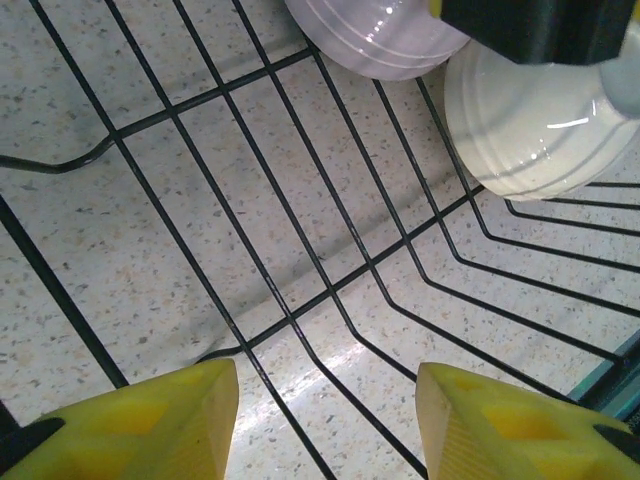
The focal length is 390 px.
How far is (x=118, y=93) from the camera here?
0.599 ft

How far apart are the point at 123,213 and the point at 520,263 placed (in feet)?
0.825

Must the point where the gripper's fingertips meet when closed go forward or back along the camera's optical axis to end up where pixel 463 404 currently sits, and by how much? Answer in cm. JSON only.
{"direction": "back", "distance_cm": 2.4}

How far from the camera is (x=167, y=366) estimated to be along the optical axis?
0.623ft

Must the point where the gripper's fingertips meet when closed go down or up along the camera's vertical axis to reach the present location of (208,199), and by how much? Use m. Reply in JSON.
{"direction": "up", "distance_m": 0.054}

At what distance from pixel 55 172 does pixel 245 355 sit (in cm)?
12.4

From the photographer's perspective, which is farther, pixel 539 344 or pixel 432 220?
pixel 539 344

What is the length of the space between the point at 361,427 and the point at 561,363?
0.167 m

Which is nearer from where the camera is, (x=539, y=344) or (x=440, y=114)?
(x=440, y=114)

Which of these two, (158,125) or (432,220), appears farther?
(432,220)

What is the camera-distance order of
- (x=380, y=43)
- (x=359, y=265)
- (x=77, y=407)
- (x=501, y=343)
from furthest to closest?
1. (x=501, y=343)
2. (x=359, y=265)
3. (x=380, y=43)
4. (x=77, y=407)

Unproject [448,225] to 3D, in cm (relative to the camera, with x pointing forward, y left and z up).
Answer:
(25.0, -8.3, 0.9)

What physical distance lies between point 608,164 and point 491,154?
0.058 metres

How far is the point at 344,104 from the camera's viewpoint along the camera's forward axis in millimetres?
224

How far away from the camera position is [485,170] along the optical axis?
19.9 centimetres

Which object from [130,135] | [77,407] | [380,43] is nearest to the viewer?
[77,407]

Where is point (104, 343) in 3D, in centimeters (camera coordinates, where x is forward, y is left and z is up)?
(18.0, 10.1, -4.9)

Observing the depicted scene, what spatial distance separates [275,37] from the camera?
210mm

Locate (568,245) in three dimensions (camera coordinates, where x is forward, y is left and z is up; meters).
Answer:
(0.289, -0.186, -0.005)

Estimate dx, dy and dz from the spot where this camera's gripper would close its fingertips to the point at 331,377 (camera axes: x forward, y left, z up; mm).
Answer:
(121, -5, -42)

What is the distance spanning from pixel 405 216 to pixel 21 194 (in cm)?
19.6

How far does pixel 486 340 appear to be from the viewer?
261 mm

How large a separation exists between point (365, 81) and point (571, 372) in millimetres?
260

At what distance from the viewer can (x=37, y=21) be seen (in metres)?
0.171

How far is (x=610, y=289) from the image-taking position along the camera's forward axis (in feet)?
1.003

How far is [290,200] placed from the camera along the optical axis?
21.3 centimetres

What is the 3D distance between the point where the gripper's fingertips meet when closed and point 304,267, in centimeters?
12.4
